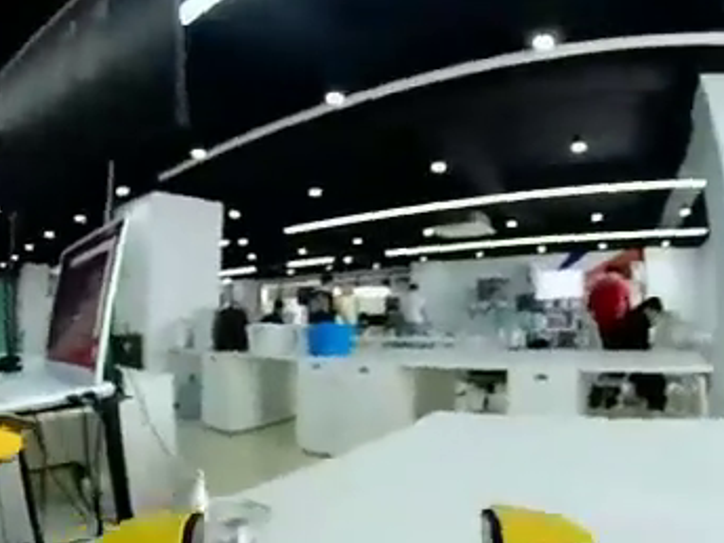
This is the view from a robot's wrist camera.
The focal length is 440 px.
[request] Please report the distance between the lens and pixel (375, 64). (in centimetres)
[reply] 289.4 centimetres
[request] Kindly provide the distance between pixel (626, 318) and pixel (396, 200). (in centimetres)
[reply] 290.6 centimetres
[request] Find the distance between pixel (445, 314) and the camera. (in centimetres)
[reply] 495.5 centimetres
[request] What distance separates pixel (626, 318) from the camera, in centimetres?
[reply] 328.0 centimetres
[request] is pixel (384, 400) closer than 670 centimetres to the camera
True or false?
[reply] true
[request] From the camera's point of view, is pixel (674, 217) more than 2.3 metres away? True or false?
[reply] true
